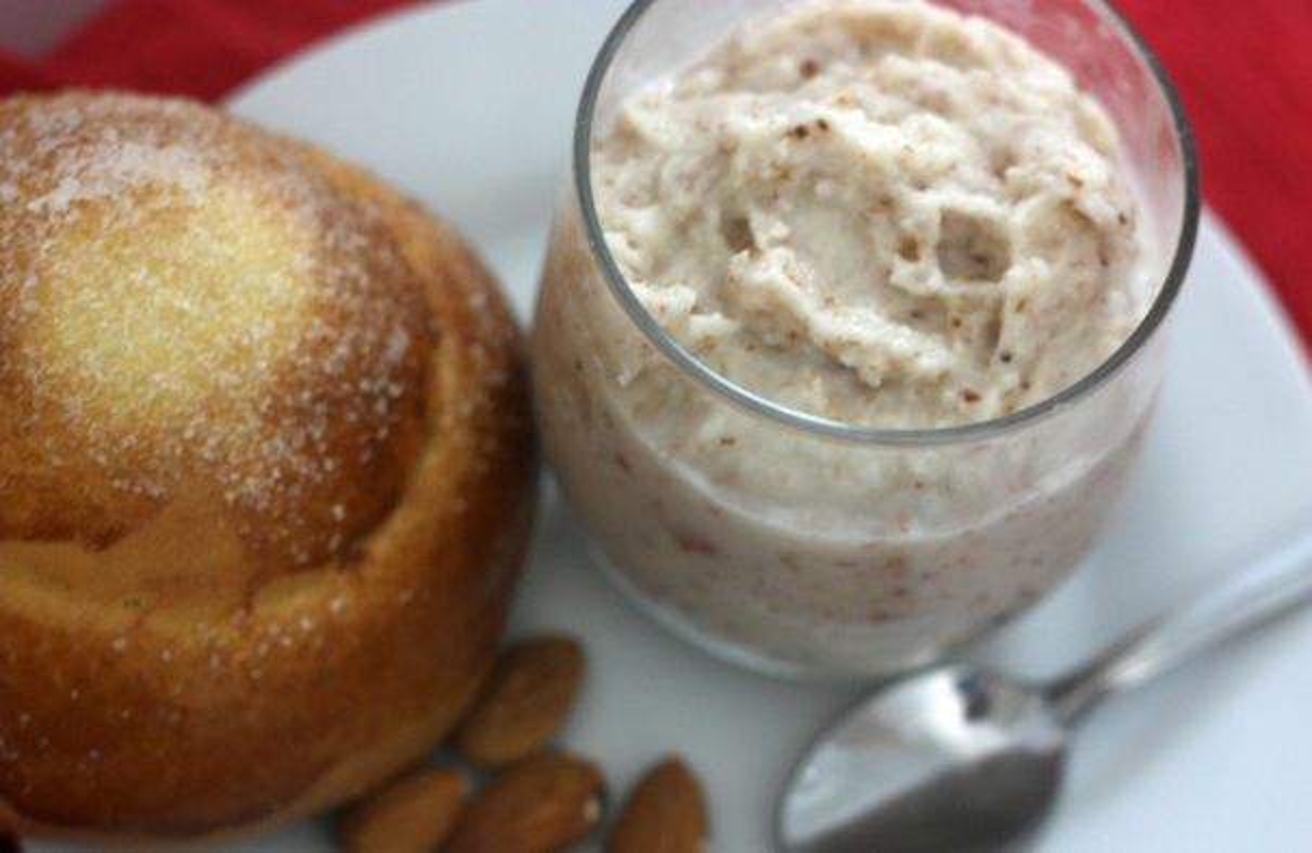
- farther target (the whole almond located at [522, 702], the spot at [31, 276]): The whole almond located at [522, 702].
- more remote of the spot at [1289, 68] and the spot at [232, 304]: The spot at [1289, 68].
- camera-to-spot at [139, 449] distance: 21.7 cm.
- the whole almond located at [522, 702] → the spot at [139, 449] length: 6.3 cm.
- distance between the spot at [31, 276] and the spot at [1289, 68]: 19.9 cm.
